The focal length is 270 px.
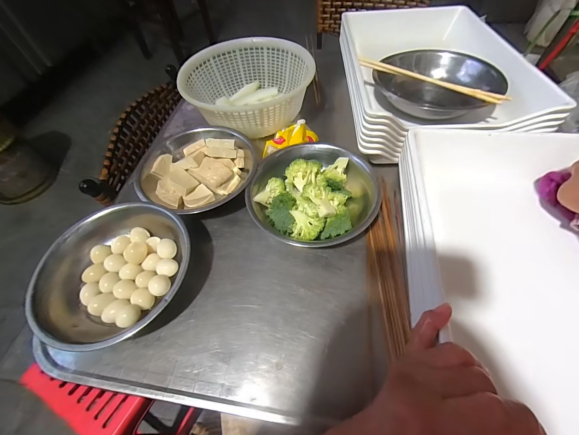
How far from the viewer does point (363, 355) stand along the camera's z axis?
11.56 inches

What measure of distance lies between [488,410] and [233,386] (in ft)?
0.764

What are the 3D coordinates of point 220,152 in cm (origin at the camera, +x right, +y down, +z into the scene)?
(-11.1, -10.4, 42.5)

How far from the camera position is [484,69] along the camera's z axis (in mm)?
410

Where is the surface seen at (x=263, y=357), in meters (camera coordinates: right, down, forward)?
(-0.029, 0.156, 0.297)

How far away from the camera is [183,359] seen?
0.298 m

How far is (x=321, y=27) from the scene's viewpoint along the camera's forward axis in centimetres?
96.2

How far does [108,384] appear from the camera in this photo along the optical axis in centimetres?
28.4

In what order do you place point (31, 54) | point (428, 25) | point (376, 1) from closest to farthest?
point (428, 25), point (376, 1), point (31, 54)

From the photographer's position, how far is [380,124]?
1.175 feet

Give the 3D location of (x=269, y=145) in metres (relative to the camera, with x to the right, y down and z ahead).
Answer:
(-0.032, -0.118, 0.436)

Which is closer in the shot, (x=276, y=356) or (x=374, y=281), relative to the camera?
(x=276, y=356)

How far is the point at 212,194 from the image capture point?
42.2 cm

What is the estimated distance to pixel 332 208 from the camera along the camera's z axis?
35.2cm

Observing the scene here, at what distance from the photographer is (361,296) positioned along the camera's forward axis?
333 mm

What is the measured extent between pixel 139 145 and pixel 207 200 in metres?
0.240

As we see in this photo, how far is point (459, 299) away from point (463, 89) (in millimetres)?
286

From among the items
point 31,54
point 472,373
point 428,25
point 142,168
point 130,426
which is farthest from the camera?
point 31,54

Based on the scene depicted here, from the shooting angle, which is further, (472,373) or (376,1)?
(376,1)

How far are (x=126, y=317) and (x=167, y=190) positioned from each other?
18.8 cm

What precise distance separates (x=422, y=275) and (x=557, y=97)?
1.029ft

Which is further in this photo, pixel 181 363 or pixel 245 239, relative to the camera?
pixel 245 239

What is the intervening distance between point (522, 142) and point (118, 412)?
0.752 m
